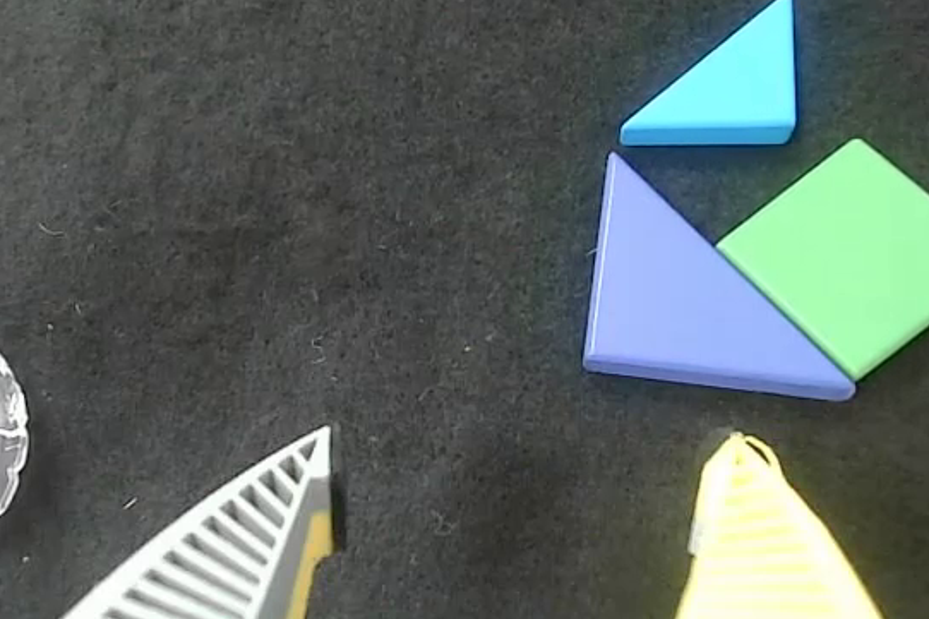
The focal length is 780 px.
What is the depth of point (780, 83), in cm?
16.0
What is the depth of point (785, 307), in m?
0.14
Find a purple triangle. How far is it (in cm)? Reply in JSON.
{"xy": [676, 309], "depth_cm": 14.7}
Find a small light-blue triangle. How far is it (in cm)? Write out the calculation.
Location: (729, 84)
Opposite edges: (699, 60), (768, 145)
Span in the image = √((768 - 699)² + (145 - 60)²) = 109 px
Physical span ≈ 2.3 cm
Depth = focal length · physical span / span in the image = 780 · 2.3 / 109 = 16.5 cm
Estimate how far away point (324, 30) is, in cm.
20.1
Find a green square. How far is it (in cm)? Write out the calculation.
Location: (847, 256)
Opposite edges: (792, 319), (919, 187)
Span in the image = √((919 - 792)² + (319 - 187)²) = 183 px
Physical span ≈ 3.5 cm
Depth = focal length · physical span / span in the image = 780 · 3.5 / 183 = 14.9 cm
